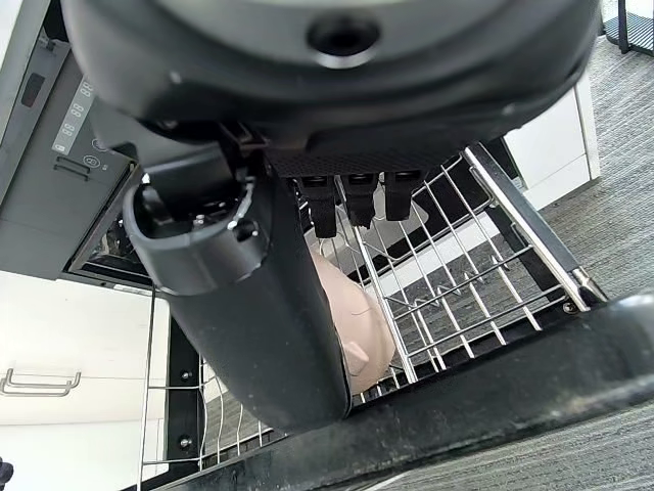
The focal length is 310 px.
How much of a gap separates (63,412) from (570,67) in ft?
4.108

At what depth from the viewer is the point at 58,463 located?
0.917 metres

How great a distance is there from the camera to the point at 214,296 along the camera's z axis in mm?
63

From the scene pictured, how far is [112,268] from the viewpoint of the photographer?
0.469 meters

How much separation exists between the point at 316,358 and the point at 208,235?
0.153 ft

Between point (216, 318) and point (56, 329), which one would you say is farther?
point (56, 329)

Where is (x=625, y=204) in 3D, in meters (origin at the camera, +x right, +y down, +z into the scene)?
(0.555, -0.098, 0.566)

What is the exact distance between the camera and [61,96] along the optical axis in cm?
25.2

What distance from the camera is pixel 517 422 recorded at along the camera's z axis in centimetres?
9.7

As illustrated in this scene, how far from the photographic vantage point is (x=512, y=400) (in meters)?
0.099

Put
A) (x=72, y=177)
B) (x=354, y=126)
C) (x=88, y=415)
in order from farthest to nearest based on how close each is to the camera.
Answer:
(x=88, y=415)
(x=72, y=177)
(x=354, y=126)

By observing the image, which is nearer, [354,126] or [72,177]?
[354,126]

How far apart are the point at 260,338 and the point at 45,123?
1.073ft

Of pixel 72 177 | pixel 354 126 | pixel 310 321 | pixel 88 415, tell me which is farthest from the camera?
pixel 88 415

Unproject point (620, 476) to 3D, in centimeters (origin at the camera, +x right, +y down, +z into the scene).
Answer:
(43.8, 32.6, 44.5)

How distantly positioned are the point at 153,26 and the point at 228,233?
31 millimetres

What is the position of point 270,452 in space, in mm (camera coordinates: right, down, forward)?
(-28, 99, 156)

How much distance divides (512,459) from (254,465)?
0.579 metres

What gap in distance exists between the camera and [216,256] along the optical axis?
0.057 meters

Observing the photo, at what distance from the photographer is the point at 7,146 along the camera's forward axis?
0.861ft

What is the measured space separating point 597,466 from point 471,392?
1.915 ft

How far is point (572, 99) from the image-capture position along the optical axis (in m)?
0.385

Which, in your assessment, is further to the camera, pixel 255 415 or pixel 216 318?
pixel 255 415
